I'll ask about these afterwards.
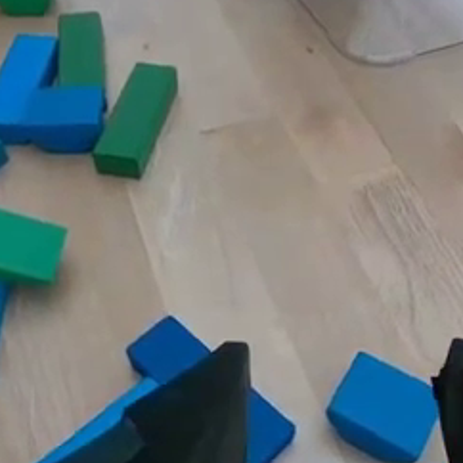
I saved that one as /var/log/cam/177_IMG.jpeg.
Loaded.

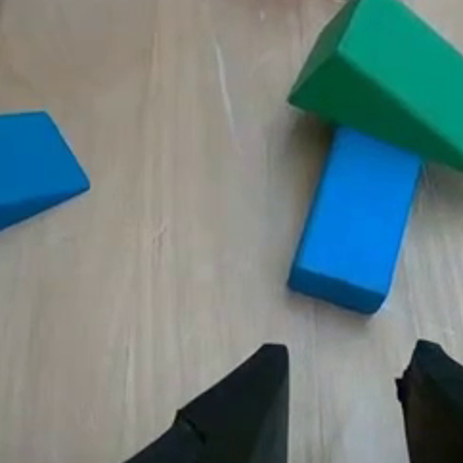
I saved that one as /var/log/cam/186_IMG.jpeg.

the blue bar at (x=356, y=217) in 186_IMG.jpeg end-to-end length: 47 mm
